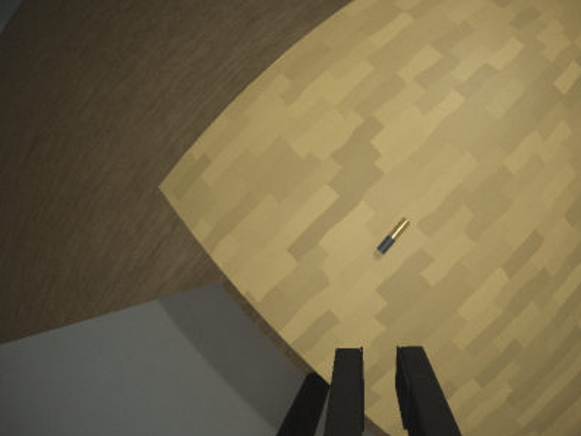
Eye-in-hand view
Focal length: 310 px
The spot at pixel column 458, row 8 is at a depth of 30.4 centimeters.
The battery at column 394, row 236 is at a depth of 30.5 centimeters.
The spot at pixel column 252, row 404 is at a depth of 66.0 centimeters.
The spot at pixel column 318, row 16 is at a depth of 100.3 centimeters.
